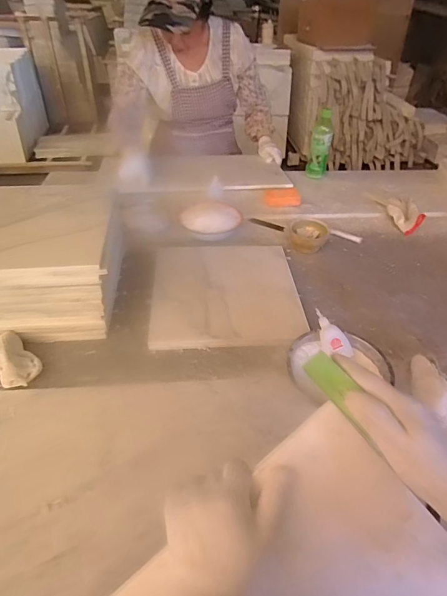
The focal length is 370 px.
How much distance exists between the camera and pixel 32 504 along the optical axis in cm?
46.9

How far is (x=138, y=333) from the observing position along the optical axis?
69.5cm

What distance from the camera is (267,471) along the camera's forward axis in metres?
0.365

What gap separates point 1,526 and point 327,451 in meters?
0.405

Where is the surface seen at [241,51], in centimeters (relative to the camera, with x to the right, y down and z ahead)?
(5.9, -79.3, 119.3)

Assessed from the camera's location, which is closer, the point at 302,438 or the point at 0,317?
the point at 302,438

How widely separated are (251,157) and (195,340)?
860mm

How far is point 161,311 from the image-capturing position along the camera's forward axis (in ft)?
2.402

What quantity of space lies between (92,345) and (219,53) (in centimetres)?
103.6

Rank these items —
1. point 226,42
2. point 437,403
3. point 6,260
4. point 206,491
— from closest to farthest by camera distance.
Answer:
point 206,491 < point 437,403 < point 6,260 < point 226,42

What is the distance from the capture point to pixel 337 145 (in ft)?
8.736

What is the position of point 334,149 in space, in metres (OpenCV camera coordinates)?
(0.805, -1.076, 2.678)

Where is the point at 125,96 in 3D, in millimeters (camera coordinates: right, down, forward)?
(-318, -656, 1208)

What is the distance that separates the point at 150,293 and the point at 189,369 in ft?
0.696

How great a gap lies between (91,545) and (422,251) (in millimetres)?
924

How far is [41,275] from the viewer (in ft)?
1.967

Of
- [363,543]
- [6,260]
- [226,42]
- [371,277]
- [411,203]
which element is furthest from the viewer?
[226,42]

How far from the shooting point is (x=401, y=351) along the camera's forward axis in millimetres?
695

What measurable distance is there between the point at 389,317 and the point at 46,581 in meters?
0.698

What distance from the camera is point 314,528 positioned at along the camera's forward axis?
37.5cm

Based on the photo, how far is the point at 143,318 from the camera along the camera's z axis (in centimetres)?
72.3

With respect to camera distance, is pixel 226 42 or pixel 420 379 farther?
pixel 226 42

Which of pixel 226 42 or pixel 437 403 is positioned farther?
pixel 226 42
